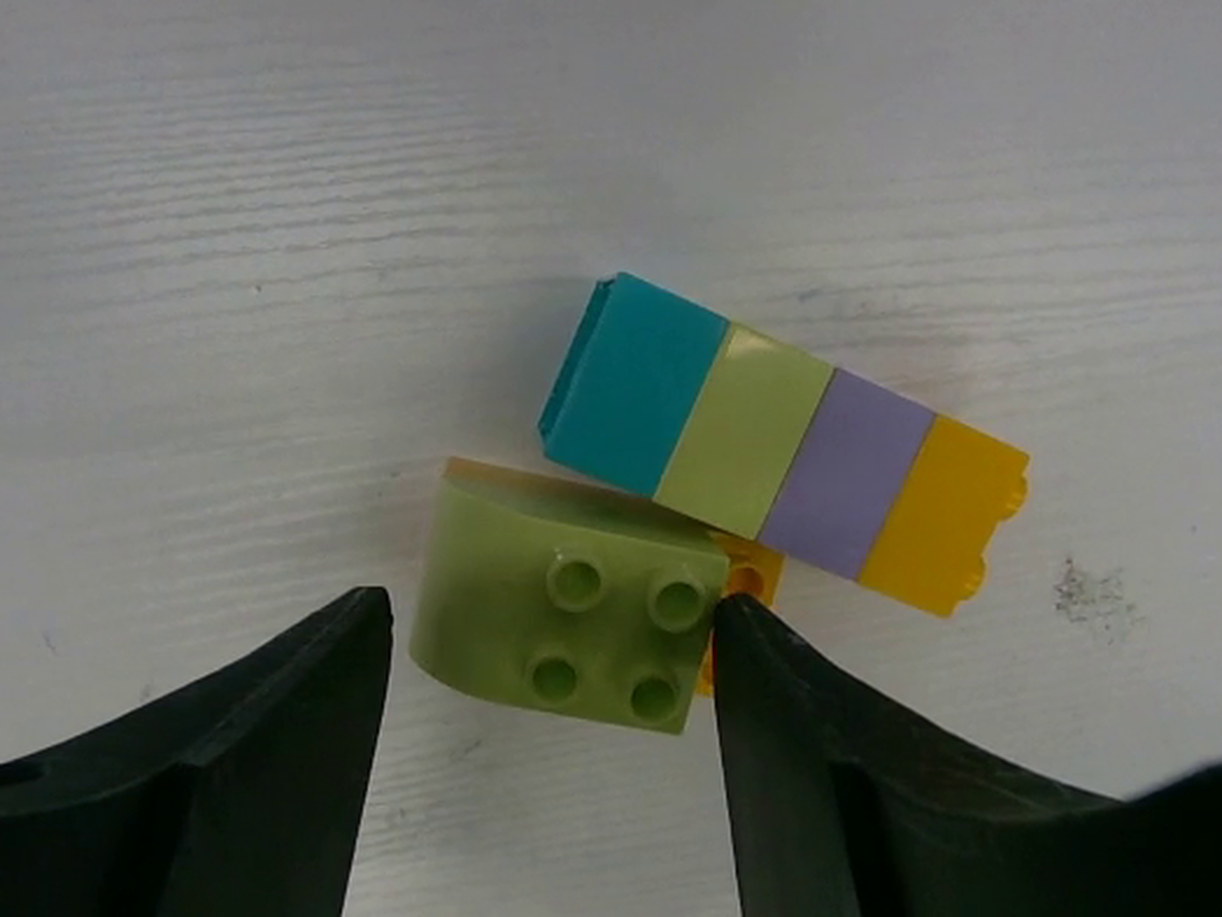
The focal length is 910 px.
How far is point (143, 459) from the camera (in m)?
0.168
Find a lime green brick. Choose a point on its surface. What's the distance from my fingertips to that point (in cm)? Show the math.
Where the fingertips would meet: pixel (543, 611), depth ≈ 14.9 cm
Lime green brick: pixel (569, 596), depth ≈ 13.7 cm
Forward = object depth - fingertip depth = 13.7 - 14.9 = -1.2 cm
Right of the fingertips ≈ 0.4 cm
Down from the fingertips ≈ -0.4 cm
Distance = sqrt(forward^2 + right^2 + down^2) = sqrt((-1.2)^2 + 0.4^2 + (-0.4)^2) = 1.3 cm
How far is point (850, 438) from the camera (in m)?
0.146
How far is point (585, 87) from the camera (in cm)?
16.0
